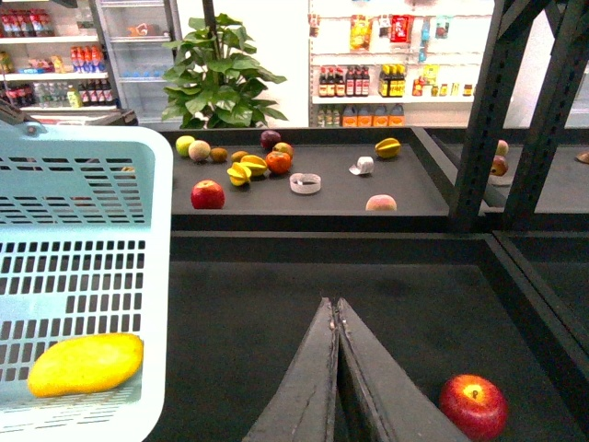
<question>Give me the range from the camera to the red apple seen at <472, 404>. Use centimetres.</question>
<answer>Roughly 45.5 centimetres.</answer>
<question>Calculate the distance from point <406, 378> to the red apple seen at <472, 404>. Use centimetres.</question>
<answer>Roughly 47.6 centimetres.</answer>
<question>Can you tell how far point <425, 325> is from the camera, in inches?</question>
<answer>Roughly 25.6 inches.</answer>
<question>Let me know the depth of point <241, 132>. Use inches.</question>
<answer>Roughly 58.5 inches.</answer>
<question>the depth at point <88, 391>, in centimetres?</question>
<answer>Roughly 39.4 centimetres.</answer>
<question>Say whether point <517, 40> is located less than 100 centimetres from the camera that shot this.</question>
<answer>Yes.</answer>
